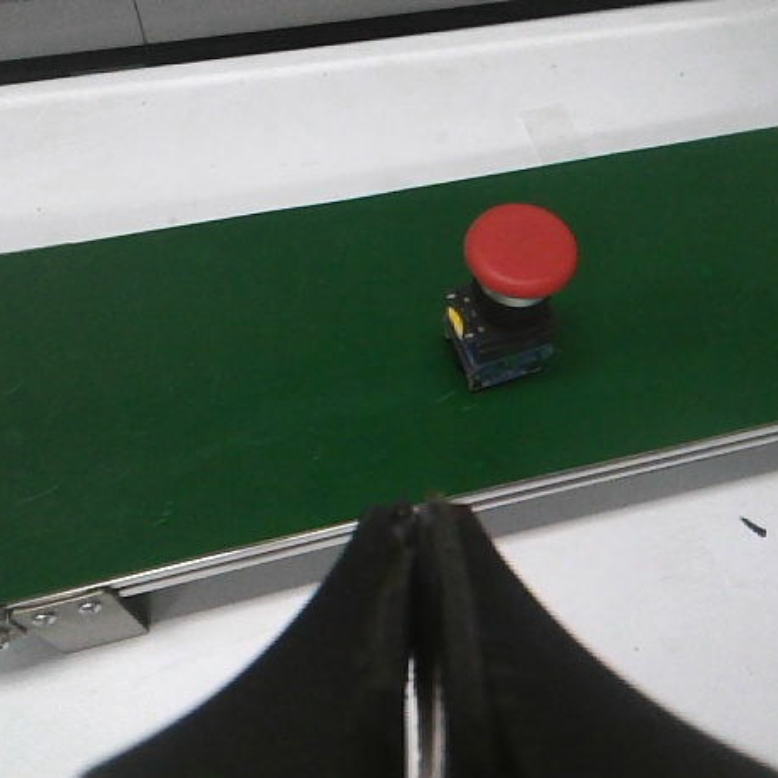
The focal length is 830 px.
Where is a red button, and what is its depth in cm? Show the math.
Location: (521, 246)
Opposite edges: (465, 250), (577, 250)
Apparent size = 577 - 465 = 112 px
Actual size: about 3.7 cm
Distance from the camera = focal length * actual size / apparent size = 830 * 3.7 / 112 = 27.4 cm
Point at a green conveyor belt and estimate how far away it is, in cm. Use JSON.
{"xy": [99, 411], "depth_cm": 31.8}
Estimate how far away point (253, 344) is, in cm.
33.6
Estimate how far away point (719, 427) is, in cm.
33.2
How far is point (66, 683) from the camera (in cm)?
33.6
